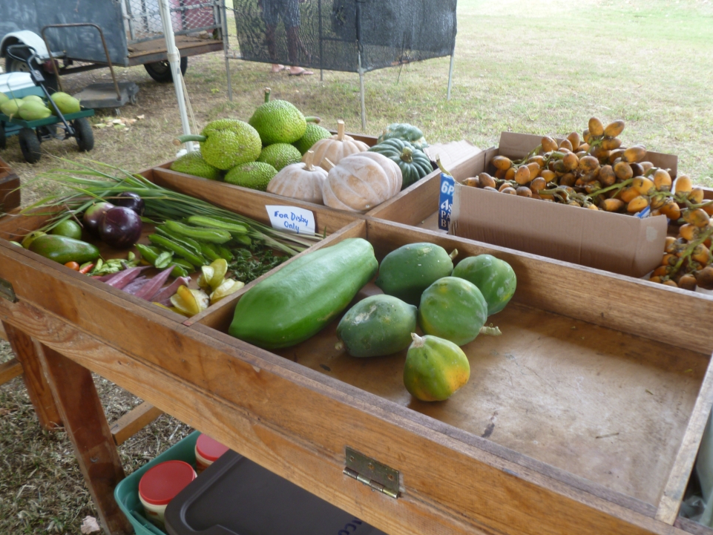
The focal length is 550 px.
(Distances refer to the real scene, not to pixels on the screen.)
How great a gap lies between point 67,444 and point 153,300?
3.87 feet

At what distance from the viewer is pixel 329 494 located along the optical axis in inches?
36.7

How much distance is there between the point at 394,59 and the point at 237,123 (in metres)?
4.23

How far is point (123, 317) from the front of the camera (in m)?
1.08

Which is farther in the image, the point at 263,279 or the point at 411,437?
the point at 263,279

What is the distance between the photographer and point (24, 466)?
79.5 inches

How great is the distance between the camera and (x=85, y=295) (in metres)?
1.14

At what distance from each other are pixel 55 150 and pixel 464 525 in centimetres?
562

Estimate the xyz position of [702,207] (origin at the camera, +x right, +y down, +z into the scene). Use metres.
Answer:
(0.82, -0.14, 1.30)

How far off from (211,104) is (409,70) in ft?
10.5

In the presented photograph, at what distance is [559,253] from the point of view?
1.30 m

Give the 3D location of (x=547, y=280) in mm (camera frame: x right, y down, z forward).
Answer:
(409, 27, 1166)

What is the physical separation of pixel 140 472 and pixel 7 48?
21.2 feet

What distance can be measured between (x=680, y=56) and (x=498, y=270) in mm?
8185

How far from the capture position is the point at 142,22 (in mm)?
6374

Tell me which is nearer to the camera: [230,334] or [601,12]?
[230,334]

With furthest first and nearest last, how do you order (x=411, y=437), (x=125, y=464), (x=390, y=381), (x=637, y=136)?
1. (x=637, y=136)
2. (x=125, y=464)
3. (x=390, y=381)
4. (x=411, y=437)

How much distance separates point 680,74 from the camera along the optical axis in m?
6.71

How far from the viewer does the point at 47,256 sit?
1428mm

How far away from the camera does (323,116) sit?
598cm

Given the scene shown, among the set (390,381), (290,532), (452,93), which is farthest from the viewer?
(452,93)

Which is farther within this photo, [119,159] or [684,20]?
[684,20]

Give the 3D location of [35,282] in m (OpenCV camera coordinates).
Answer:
(-0.74, 0.03, 1.27)
